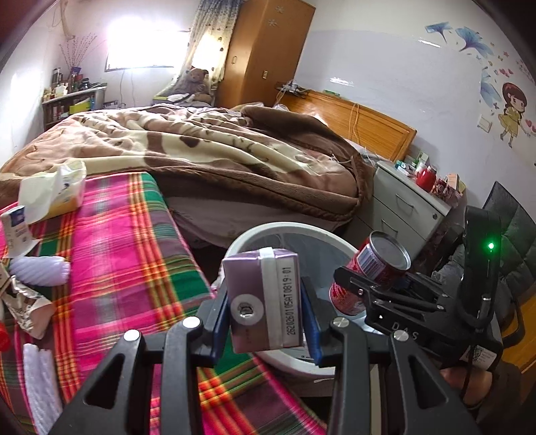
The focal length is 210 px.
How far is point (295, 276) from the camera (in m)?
0.095
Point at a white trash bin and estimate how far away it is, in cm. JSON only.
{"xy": [287, 362], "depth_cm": 16.0}
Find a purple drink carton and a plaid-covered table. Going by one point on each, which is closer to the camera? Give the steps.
Purple drink carton: pixel (263, 301), depth ~ 9.2 cm
Plaid-covered table: pixel (111, 254), depth ~ 20.1 cm
Compare the depths: 9.2 < 20.1
Closer to the camera: purple drink carton
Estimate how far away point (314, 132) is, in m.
1.019
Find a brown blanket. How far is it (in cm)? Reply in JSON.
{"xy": [218, 150], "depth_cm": 62.0}
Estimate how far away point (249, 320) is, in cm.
9.2
